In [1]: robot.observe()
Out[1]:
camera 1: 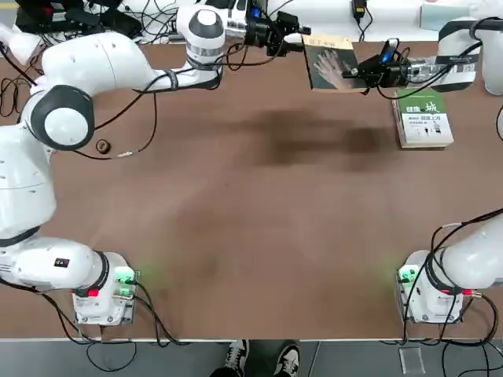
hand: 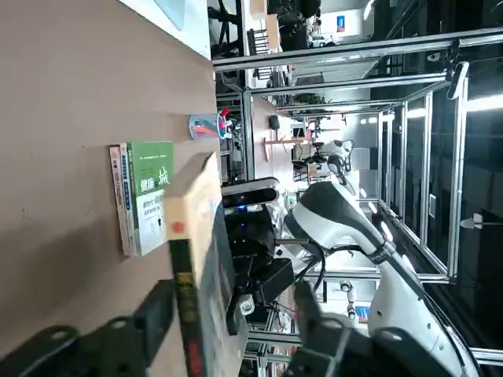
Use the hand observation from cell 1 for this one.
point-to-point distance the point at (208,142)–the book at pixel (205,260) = 102.4 centimeters
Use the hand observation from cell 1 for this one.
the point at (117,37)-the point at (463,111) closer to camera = the point at (117,37)
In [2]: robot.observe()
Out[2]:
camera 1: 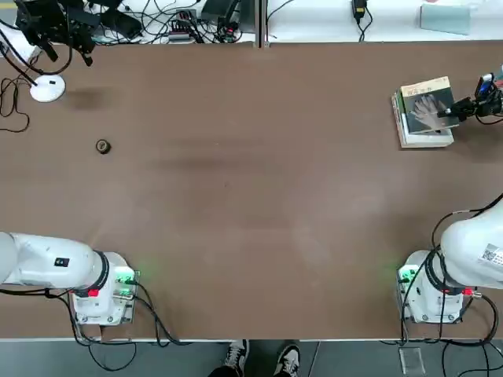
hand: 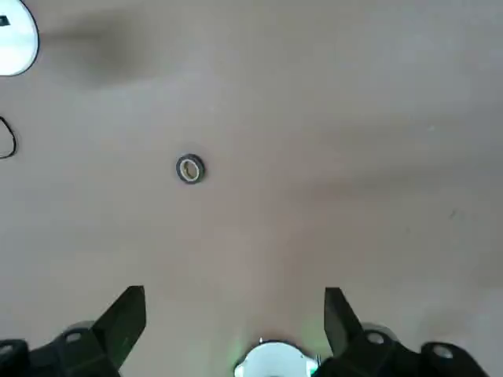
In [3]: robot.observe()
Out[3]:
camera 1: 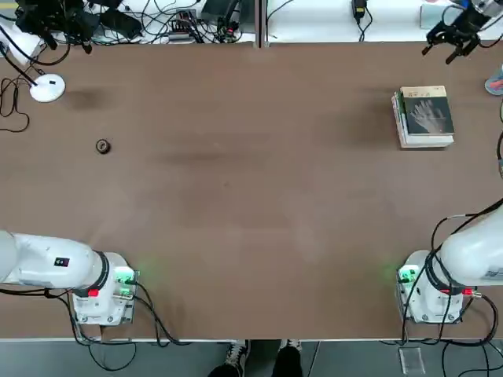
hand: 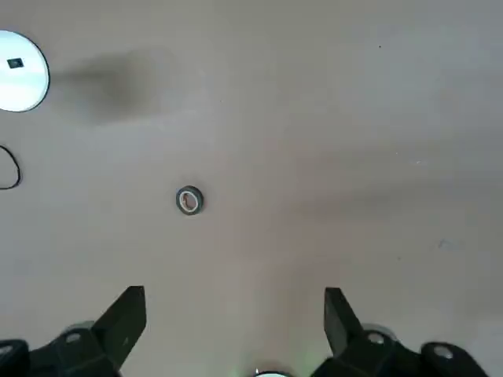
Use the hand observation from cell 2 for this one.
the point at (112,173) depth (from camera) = 58.8 centimeters
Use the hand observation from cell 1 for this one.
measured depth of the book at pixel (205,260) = 14.3 centimeters
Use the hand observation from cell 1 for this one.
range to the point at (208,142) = 113.1 centimeters
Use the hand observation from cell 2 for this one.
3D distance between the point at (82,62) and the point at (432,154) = 64.7 centimeters
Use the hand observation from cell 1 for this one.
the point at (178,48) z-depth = 90.2 centimeters
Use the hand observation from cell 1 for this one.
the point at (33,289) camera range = 44.0 centimeters
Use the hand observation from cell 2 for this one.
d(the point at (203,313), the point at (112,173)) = 35.6 centimeters
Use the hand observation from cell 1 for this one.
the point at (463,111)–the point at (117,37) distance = 173.0 centimeters
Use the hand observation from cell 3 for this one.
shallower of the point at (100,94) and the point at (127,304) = the point at (127,304)
